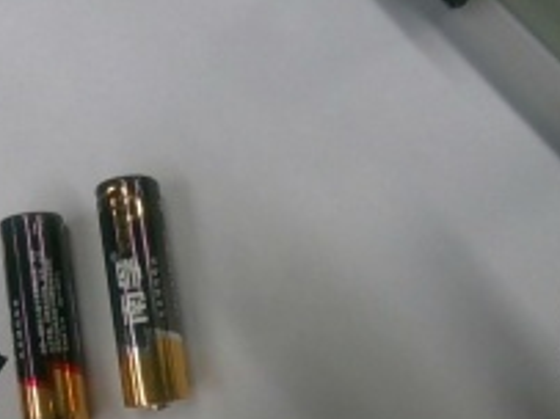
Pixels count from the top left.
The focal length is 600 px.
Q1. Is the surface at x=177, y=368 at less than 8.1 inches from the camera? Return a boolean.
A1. True

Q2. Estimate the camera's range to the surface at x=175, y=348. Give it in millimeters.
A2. Close to 123 millimeters.

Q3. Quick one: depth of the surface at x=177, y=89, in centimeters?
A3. It's about 14.3 centimeters away.

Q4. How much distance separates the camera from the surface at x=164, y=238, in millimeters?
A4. The surface at x=164, y=238 sits about 129 millimeters away.

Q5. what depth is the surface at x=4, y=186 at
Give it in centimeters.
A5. About 14.4 centimeters from the camera.

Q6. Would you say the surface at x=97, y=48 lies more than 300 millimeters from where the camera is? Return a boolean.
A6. False

